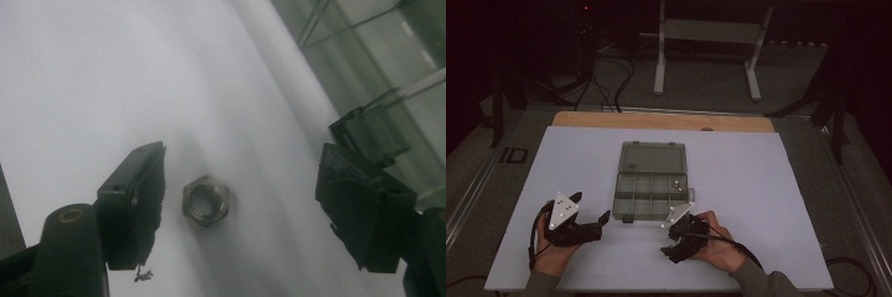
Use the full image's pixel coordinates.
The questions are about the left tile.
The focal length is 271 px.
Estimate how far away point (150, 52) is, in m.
0.15
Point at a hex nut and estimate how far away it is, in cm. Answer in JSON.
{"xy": [206, 200], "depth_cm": 13.0}
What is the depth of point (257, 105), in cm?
14.2
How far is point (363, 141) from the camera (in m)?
0.11
